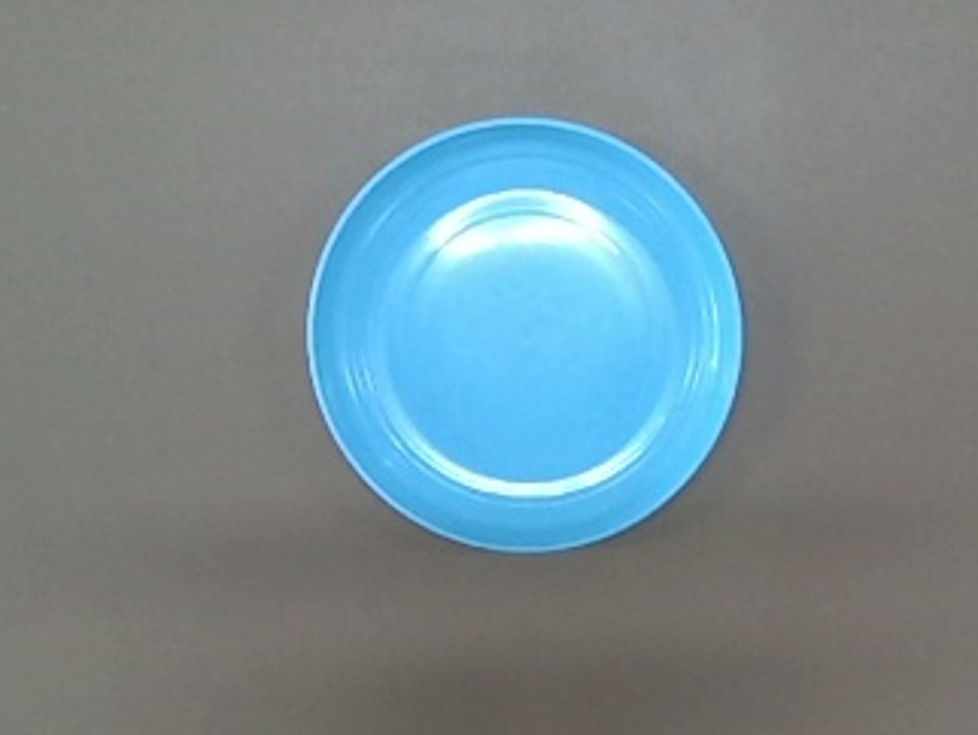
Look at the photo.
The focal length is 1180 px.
Q1. Could you tell me the width of the blue plate?
A1. about 19.7 centimetres

Q2. Find the depth of the blue plate.
A2. about 55.4 centimetres

